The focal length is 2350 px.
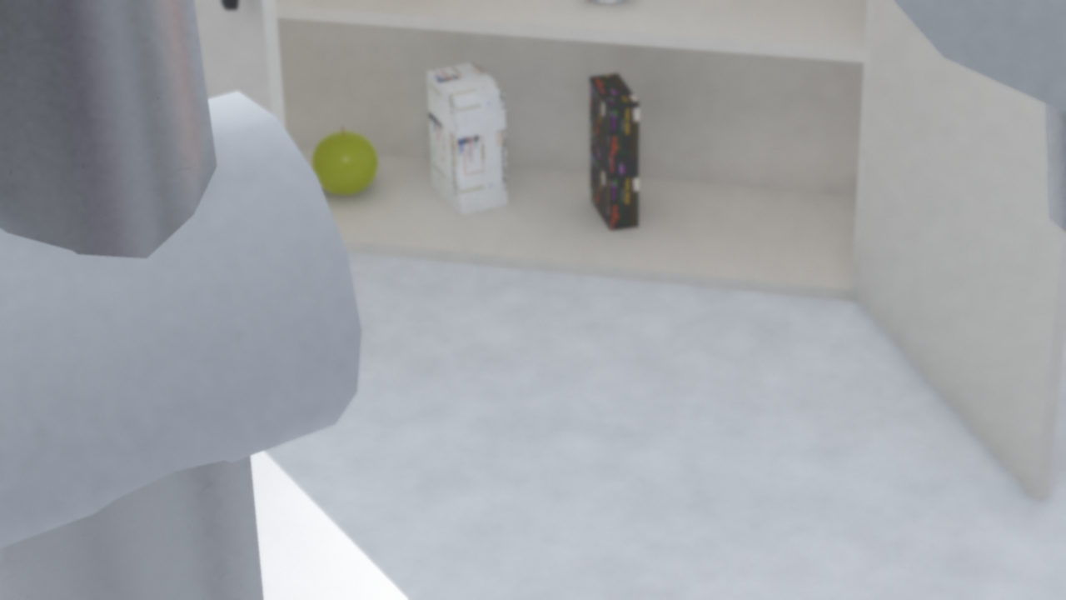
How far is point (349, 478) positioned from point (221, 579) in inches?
70.03

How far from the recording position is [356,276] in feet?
9.050

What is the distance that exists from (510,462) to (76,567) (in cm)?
181.6

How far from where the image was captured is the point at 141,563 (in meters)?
0.598

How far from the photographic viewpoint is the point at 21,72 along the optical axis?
53.6 centimetres

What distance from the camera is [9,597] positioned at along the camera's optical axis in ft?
2.030

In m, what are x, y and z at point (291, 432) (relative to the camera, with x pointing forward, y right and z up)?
(0.609, -0.062, -0.034)

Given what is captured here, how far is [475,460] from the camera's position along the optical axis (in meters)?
2.413

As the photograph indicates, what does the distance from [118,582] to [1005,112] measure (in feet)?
5.780

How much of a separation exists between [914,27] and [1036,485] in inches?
19.04

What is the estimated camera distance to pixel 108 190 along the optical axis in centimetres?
55.2

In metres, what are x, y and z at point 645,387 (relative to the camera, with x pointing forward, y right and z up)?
(2.530, 0.121, -0.094)

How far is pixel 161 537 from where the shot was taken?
59.7 cm

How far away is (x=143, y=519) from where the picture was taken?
59.2 cm

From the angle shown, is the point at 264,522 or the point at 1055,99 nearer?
the point at 1055,99

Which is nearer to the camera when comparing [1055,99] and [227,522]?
[1055,99]

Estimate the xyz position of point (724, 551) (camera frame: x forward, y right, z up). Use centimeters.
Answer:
(226.7, 18.5, -24.2)

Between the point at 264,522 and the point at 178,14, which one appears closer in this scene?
the point at 178,14

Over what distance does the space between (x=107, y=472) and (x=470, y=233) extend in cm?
224.7

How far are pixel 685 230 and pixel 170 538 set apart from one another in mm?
2233

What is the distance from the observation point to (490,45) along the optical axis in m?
2.890

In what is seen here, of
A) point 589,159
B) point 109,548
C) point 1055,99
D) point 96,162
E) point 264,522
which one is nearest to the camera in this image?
point 1055,99

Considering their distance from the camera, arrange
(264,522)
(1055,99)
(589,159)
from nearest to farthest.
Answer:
(1055,99)
(264,522)
(589,159)
